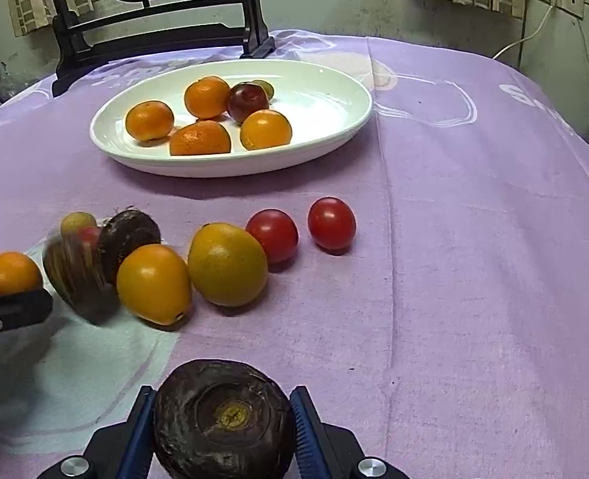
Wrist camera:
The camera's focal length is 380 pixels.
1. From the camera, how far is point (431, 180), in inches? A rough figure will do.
Close to 11 in.
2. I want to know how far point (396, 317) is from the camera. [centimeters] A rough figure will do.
Its depth is about 18 cm.
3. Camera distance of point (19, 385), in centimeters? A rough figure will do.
Depth: 14 cm.
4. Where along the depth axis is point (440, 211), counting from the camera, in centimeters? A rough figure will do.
The camera is 24 cm from point (440, 211).
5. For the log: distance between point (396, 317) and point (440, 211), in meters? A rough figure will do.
Around 0.10 m.
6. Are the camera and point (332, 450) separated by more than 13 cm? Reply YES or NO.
NO
